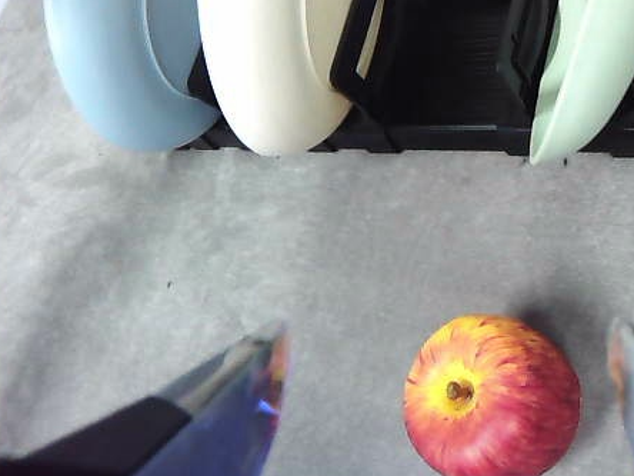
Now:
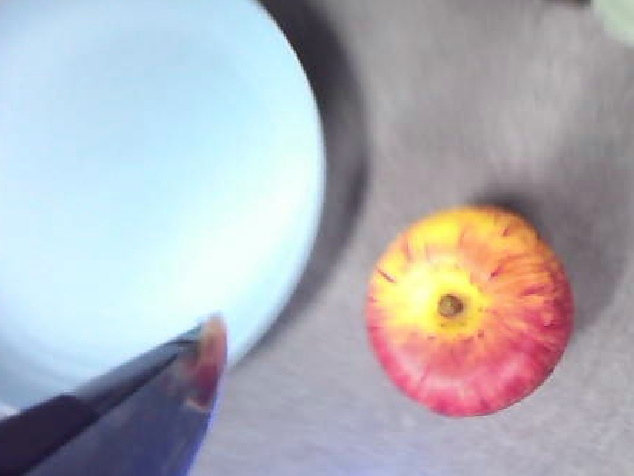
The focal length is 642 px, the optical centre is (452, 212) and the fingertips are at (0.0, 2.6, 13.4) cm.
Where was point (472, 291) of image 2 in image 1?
[467, 374]
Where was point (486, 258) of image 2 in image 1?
[470, 344]
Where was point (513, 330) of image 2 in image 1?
[497, 395]
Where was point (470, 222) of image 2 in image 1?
[459, 322]
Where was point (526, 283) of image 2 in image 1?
[501, 356]
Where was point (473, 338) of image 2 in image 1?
[473, 410]
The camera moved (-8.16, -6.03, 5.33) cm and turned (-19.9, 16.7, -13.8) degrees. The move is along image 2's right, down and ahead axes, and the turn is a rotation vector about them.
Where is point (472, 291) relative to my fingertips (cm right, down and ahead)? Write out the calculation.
In image 1: (467, 374)
Lens distortion: small
Without the rotation = (467, 374) rotated by (19.9, -16.7, 13.8) degrees = (265, 126)
Shift in x = 265 - 472 = -207 px
Pixels from centre = 265 - 452 = -187 px
Depth = (focal length * move right - pixels from centre * move ahead) / shift = (642 * (-8.16) - (-187) * 5.33) / (-207) = (-5238.72 - (-996.71)) / (-207) = -4242.01 / (-207) = 20.5 cm
Right of the camera = (x - centre x) * depth / focal length = (472 - 452) * 20.5 / 642 = 0.6 cm
Down from the camera = (y - centre y) * depth / focal length = (291 - 212) * 20.5 / 642 = 2.5 cm
From the fingertips = (right, down, depth) - fingertips = (0.6, 2.5, 20.5) - (0.0, 2.6, 13.4) = (0.6, -0.1, 7.1) cm
Between the fingers? no
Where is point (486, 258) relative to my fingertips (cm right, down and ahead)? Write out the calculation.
In image 1: (470, 344)
Lens distortion: small
Without the rotation = (470, 344) rotated by (19.9, -16.7, 13.8) degrees = (274, 97)
Shift in x = 274 - 486 = -212 px
Pixels from centre = 274 - 452 = -178 px
Depth = (focal length * move right - pixels from centre * move ahead) / shift = (642 * (-8.16) - (-178) * 5.33) / (-212) = (-5238.72 - (-948.74)) / (-212) = -4289.98 / (-212) = 20.2 cm
Right of the camera = (x - centre x) * depth / focal length = (486 - 452) * 20.2 / 642 = 1.1 cm
Down from the camera = (y - centre y) * depth / focal length = (258 - 212) * 20.2 / 642 = 1.4 cm
From the fingertips = (right, down, depth) - fingertips = (1.1, 1.4, 20.2) - (0.0, 2.6, 13.4) = (1.1, -1.2, 6.8) cm
Between the fingers? no
